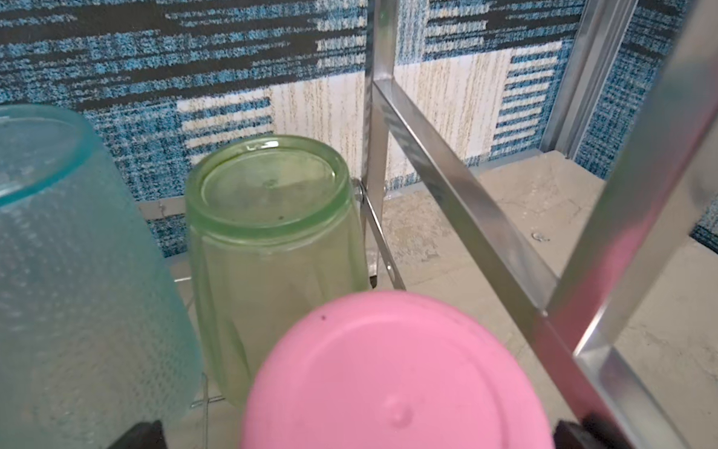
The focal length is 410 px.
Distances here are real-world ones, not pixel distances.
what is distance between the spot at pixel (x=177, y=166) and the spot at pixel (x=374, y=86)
Around 0.187 m.
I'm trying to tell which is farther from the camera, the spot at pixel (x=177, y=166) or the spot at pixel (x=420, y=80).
The spot at pixel (x=420, y=80).
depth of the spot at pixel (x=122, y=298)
Around 0.133 m.
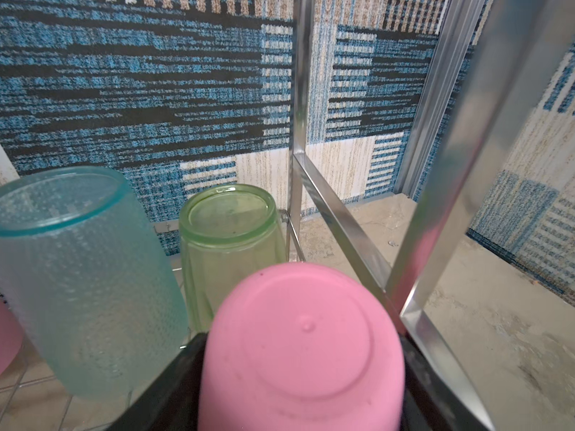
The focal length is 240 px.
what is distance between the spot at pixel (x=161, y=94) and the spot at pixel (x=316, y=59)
Around 0.193 m.
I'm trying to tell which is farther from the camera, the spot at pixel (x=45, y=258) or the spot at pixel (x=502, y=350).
The spot at pixel (x=502, y=350).
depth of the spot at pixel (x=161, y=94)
Around 0.263 m.
